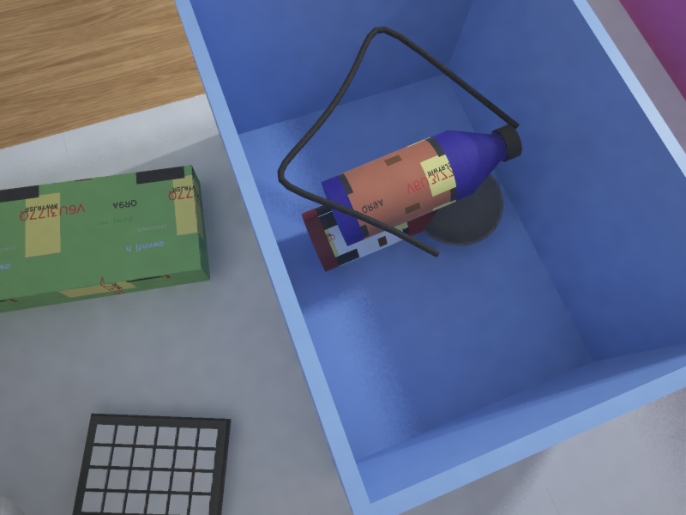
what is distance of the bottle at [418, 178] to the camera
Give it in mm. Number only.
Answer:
405
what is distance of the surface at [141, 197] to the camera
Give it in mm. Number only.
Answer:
501
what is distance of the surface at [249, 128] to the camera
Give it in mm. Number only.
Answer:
570
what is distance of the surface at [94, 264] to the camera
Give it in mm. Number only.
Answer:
477
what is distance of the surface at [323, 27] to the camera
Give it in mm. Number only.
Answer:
464
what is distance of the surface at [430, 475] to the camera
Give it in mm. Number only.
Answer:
275
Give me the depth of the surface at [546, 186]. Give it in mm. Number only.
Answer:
492
